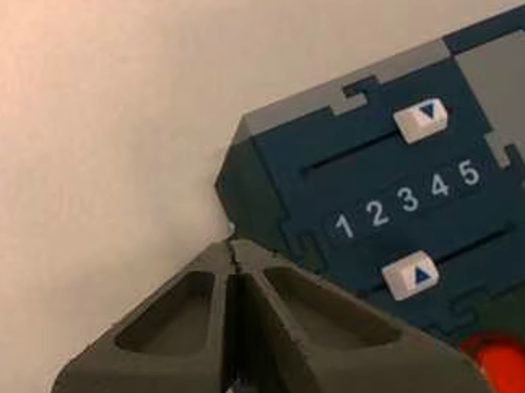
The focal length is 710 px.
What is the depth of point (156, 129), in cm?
38.5
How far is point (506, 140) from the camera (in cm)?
30.3
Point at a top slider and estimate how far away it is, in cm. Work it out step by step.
Pixel: (421, 120)
Edges: (399, 129), (447, 111)
Size in pixels = √((447 − 399)² + (129 − 111)²) = 51 px
Physical size ≈ 2.1 cm
Distance = focal length × physical size ÷ size in pixels = 710 × 2.1 ÷ 51 = 29.2 cm
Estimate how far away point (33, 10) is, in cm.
39.8
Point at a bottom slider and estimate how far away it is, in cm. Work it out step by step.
Pixel: (412, 273)
Edges: (386, 287), (434, 265)
Size in pixels = √((434 − 386)² + (287 − 265)²) = 53 px
Physical size ≈ 2.0 cm
Distance = focal length × physical size ÷ size in pixels = 710 × 2.0 ÷ 53 = 26.8 cm
